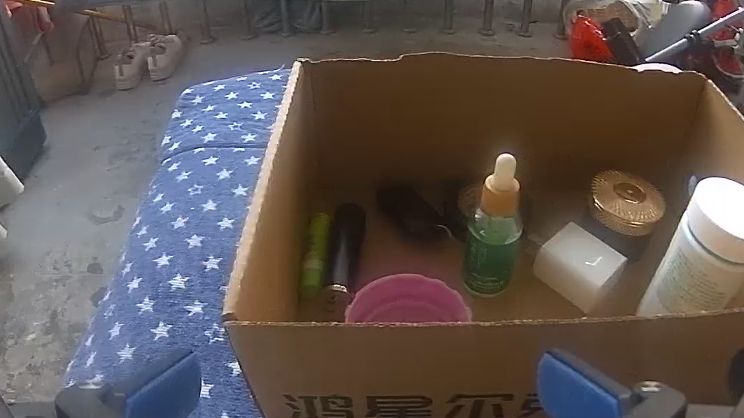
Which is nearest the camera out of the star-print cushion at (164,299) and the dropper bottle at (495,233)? the dropper bottle
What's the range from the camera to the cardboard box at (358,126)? 38.5 cm
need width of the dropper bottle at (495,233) 3.2 cm
